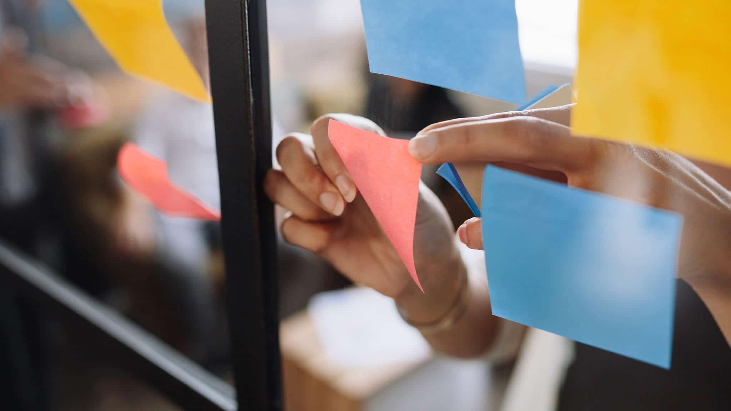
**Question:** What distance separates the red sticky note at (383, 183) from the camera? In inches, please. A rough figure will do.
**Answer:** 11 inches

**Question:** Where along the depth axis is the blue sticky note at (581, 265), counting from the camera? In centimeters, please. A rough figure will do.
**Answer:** 23 centimeters

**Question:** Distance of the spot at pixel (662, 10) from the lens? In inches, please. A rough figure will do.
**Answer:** 8 inches

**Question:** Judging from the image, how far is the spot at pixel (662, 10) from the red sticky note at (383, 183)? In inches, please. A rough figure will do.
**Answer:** 5 inches

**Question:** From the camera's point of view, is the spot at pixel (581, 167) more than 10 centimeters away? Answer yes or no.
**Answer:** yes

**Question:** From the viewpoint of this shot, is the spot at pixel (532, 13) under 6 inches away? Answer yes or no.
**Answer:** no

